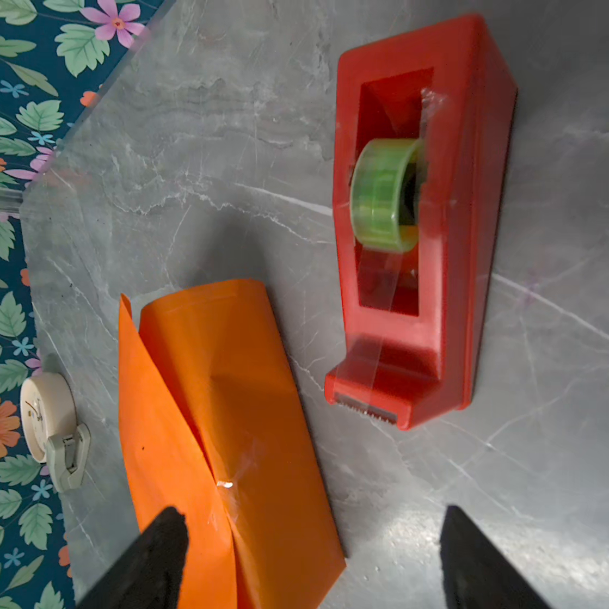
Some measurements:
remaining TCP advance to the red tape dispenser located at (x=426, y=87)? -> approximately 9.3 cm
What lateral correction lines the TCP up with the red tape dispenser? -> 4.5 cm to the right
Looking at the wrist camera feed, what's the up/down separation between the red tape dispenser and the gripper's pointing line? -> 9.9 cm up
